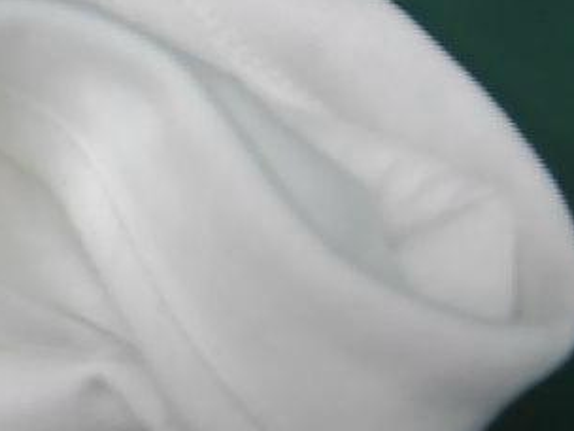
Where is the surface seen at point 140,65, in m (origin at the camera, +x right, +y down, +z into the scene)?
(-0.015, -0.015, 0.097)

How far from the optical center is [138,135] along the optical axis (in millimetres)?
98

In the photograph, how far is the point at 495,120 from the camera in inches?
4.04

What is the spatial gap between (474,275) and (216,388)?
3.0 cm

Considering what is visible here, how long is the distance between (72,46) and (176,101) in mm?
12

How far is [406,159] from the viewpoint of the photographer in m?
0.105

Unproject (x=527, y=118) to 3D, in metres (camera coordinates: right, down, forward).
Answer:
(0.026, -0.011, 0.103)

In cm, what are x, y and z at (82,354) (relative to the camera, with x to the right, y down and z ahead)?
(-2.3, 1.6, 10.6)

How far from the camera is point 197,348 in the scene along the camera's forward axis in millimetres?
96

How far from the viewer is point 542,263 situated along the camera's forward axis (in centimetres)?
9.8

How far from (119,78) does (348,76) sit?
0.087 ft

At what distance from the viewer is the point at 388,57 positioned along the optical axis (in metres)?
0.106

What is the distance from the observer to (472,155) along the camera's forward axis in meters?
0.103

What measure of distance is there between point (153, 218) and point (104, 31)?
20mm

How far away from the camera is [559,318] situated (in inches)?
3.74

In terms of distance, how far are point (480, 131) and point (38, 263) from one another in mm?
51

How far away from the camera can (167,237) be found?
0.318ft
